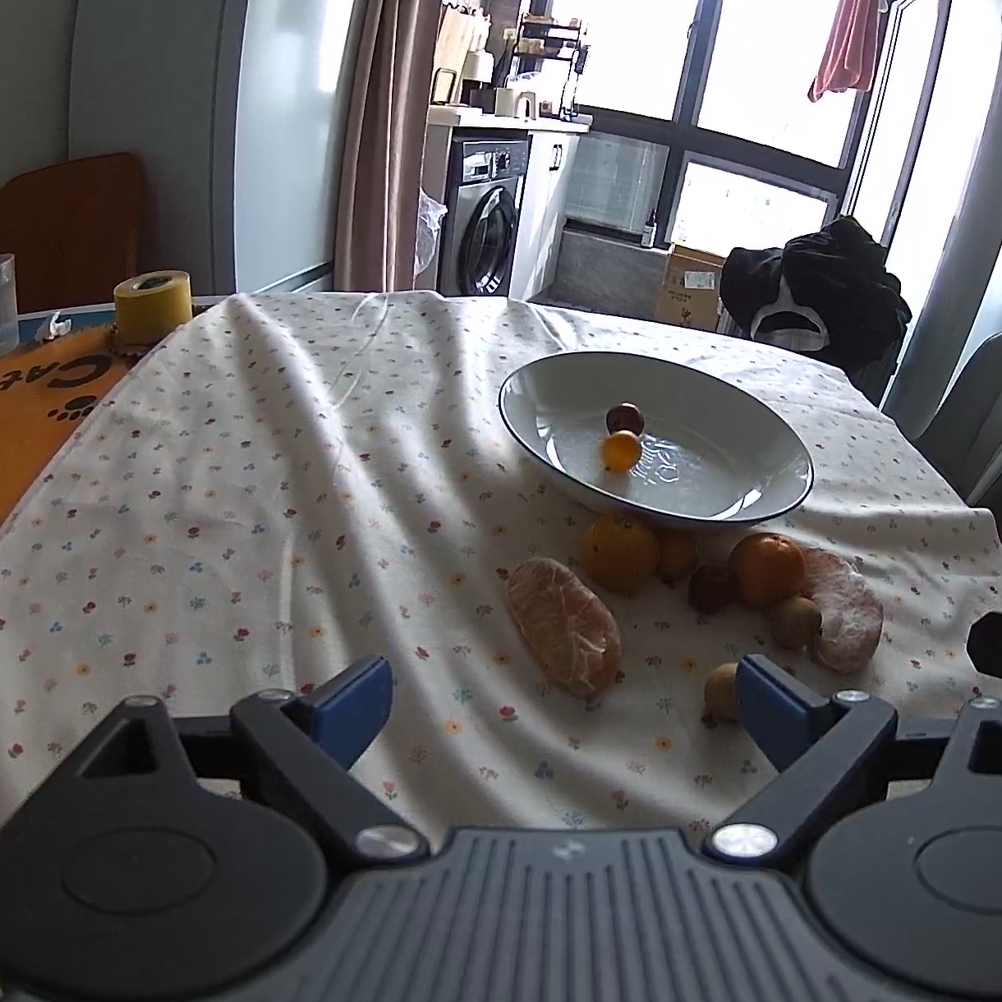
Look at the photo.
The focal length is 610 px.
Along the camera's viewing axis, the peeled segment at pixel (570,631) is twenty-six centimetres out.
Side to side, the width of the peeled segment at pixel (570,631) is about four centimetres.
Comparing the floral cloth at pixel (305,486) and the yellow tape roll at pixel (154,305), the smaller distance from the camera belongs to the floral cloth.
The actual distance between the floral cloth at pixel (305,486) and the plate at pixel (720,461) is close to twenty-seven centimetres.
